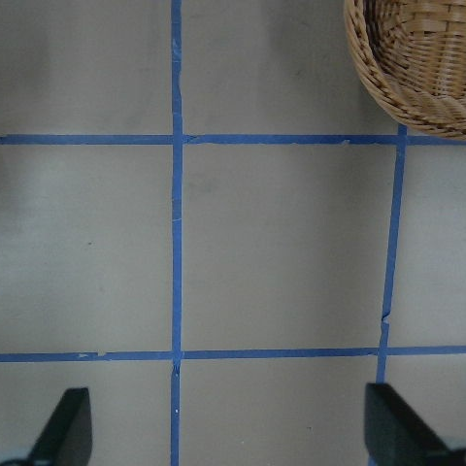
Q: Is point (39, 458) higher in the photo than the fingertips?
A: no
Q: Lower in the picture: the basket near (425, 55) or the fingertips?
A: the fingertips
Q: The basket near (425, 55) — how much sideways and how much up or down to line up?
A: 22.0 centimeters right, then 20.1 centimeters up
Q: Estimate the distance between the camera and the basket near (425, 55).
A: 44.7 centimeters
